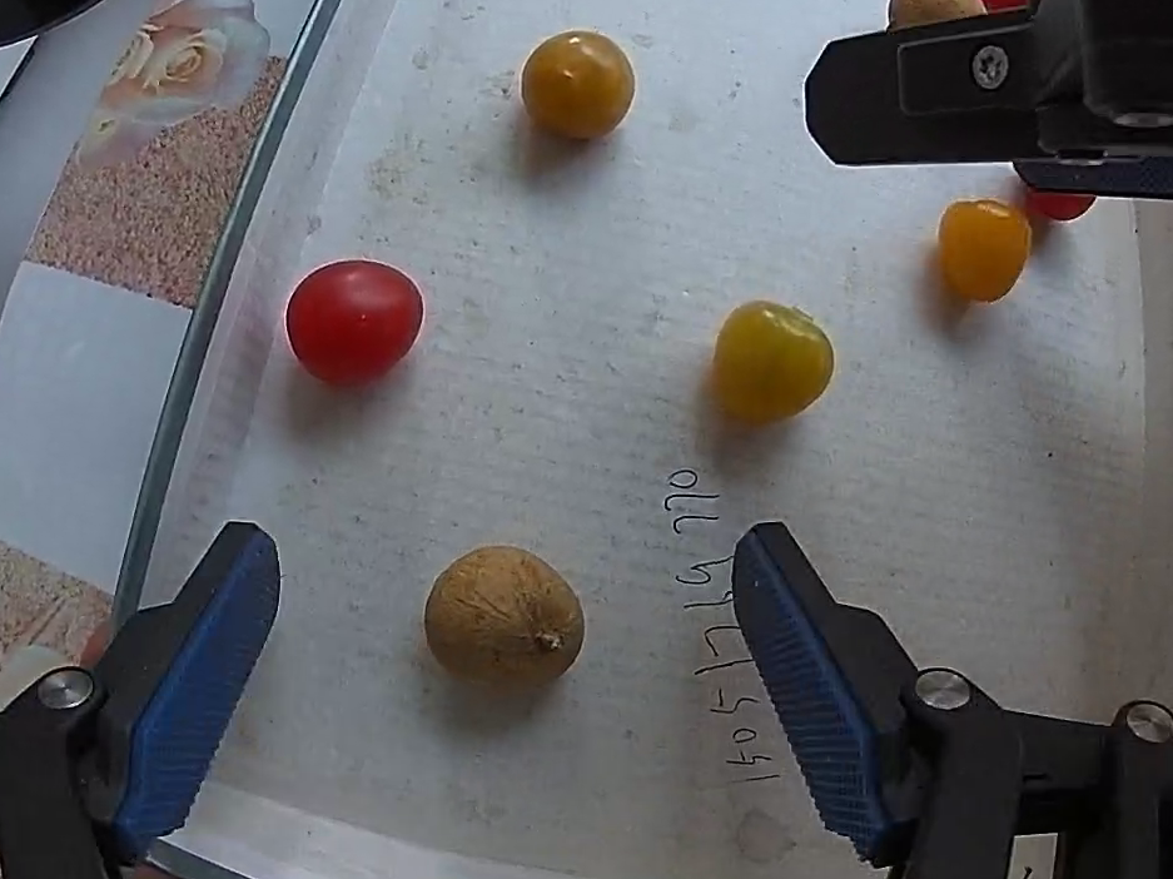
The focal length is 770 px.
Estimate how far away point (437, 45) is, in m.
0.17
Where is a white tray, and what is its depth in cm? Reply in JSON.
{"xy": [1014, 477], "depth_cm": 13.9}
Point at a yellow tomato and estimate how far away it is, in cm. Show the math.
Position in the image: (771, 358)
Edges: (757, 423), (787, 305)
Apparent size = √((787 − 757)² + (423 − 305)²) = 122 px
Actual size ≈ 2.1 cm
Distance from the camera = focal length × actual size / apparent size = 770 × 2.1 / 122 = 13.3 cm
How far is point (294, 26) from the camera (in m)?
0.17
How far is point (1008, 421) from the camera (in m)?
0.14
